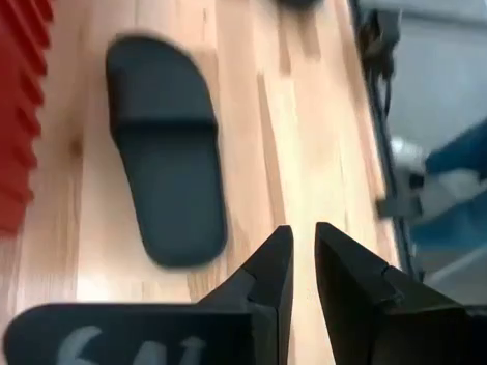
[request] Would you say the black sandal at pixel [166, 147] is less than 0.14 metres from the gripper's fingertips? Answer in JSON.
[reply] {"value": false}
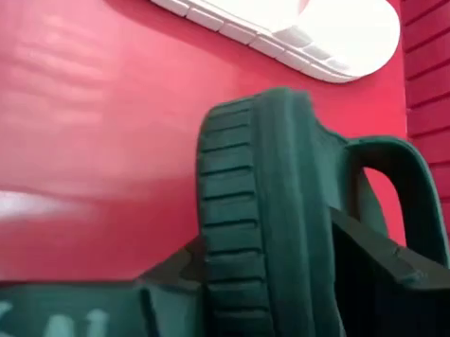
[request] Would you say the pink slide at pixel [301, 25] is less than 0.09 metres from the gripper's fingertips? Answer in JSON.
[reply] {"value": false}
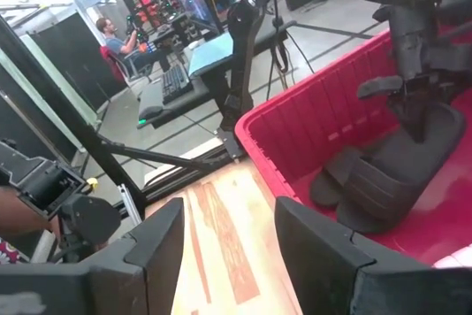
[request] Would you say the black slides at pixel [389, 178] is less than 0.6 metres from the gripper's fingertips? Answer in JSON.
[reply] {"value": true}
